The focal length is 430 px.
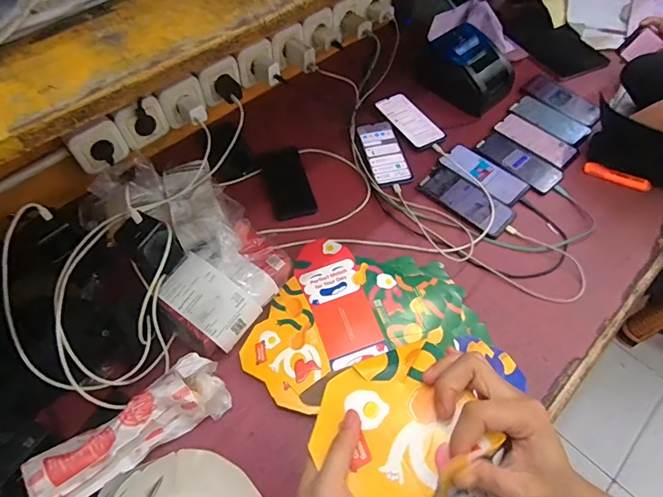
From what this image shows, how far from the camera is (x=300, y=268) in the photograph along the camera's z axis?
0.697m

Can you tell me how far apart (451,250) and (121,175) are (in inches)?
21.92

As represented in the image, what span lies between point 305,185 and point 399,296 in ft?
0.935

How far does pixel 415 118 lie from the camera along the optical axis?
3.033ft

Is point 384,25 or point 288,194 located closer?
point 288,194

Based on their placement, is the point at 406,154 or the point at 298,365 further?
the point at 406,154

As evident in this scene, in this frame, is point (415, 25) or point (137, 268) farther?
point (415, 25)

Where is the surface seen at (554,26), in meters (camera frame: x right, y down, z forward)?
(0.600, -0.597, 1.163)

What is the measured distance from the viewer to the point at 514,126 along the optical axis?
899 mm

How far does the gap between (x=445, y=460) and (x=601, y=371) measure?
4.988 ft

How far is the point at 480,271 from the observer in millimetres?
715

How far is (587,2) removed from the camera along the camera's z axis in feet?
3.831

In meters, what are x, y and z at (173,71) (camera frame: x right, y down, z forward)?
(-0.125, -0.140, 0.343)

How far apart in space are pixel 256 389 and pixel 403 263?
0.982 ft

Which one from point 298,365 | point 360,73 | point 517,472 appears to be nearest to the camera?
point 517,472

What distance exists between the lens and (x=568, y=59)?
1.178m

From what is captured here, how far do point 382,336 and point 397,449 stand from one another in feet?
1.112

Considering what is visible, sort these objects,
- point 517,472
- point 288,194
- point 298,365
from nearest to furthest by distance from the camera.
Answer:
point 517,472 → point 298,365 → point 288,194

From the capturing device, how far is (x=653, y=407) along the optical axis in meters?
1.459

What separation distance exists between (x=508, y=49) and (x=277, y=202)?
0.713m

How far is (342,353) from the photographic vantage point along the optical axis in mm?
615

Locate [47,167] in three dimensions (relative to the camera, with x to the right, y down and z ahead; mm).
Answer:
(-464, -131, 706)

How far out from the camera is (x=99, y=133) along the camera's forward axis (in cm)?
71.4
